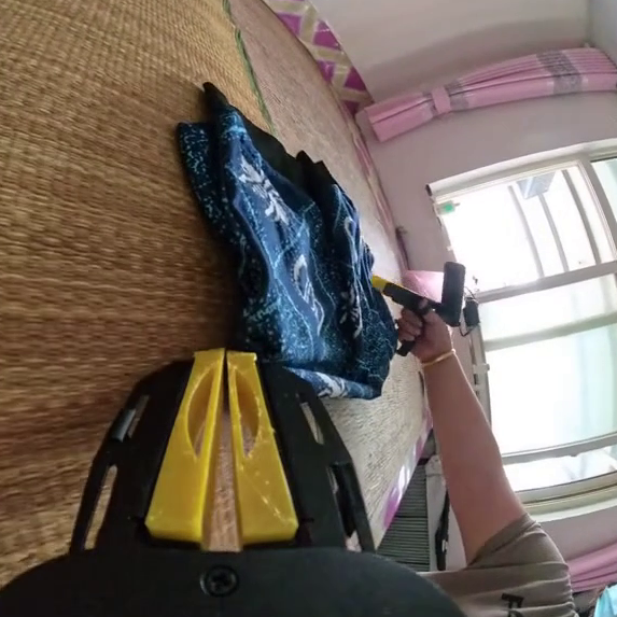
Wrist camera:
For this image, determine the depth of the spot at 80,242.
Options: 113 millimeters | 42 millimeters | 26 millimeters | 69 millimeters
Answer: 113 millimeters
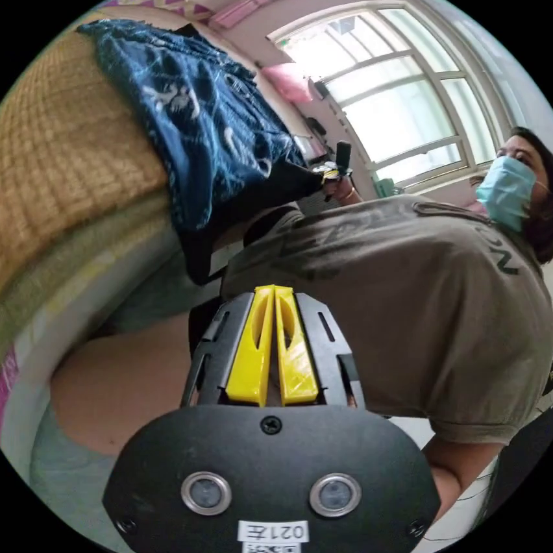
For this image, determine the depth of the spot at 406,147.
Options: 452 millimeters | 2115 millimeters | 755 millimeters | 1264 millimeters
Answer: 1264 millimeters
